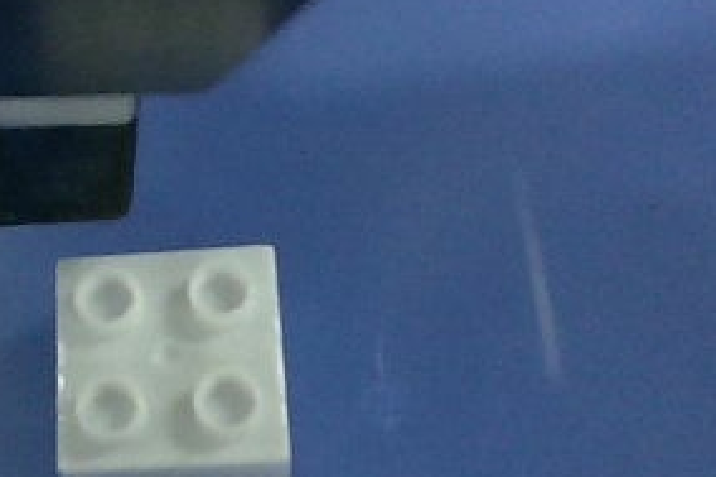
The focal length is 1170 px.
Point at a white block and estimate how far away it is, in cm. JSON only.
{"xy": [170, 369], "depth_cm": 16.2}
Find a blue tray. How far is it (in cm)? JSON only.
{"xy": [608, 172], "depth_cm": 19.2}
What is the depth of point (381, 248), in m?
0.19
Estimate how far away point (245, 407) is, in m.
0.16
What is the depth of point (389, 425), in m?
0.18
